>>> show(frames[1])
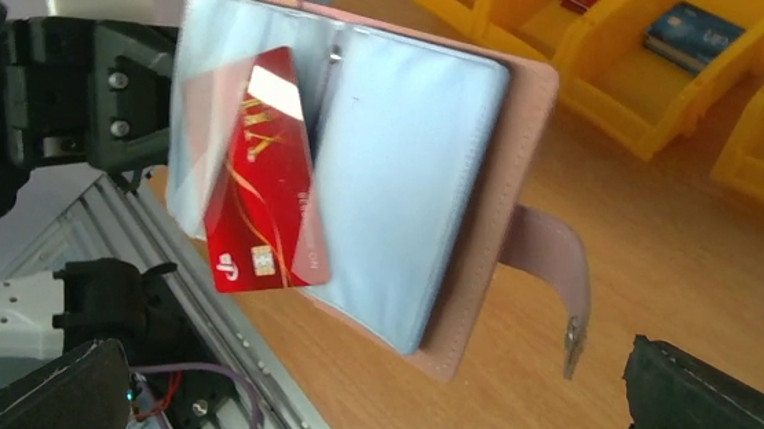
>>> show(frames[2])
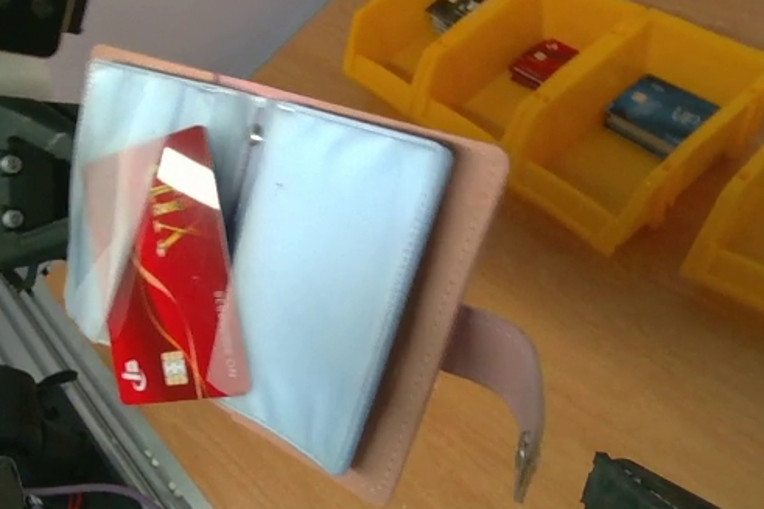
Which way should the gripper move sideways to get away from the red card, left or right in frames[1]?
right
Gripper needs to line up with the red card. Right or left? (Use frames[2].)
left
